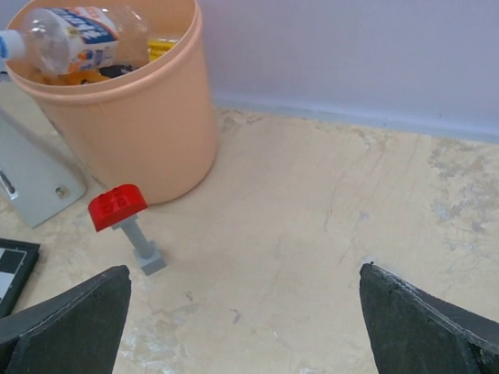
**Question:** can u tell if the bottle at x=72, y=40 is left or right of gripper
**Answer:** left

**Question:** The bin at x=134, y=121: left or right of the hand?
**Answer:** left

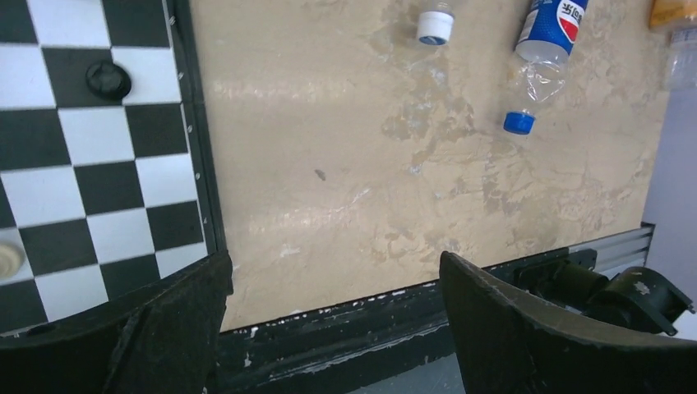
**Question:** can u tell if the white cap at x=436, y=20 is left or right of gripper
**Answer:** right

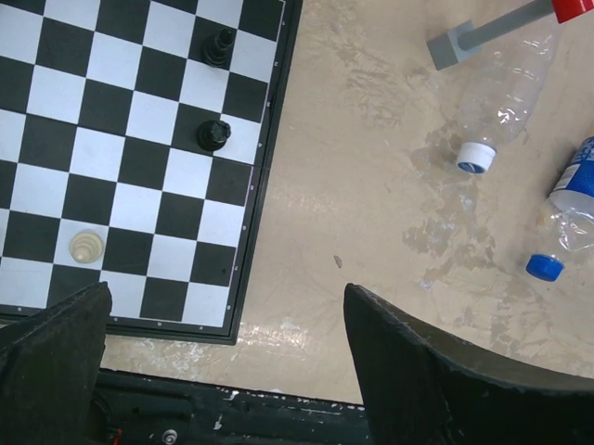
**Question:** can u tell if the white cap at x=475, y=155 is left or right of gripper
**Answer:** right

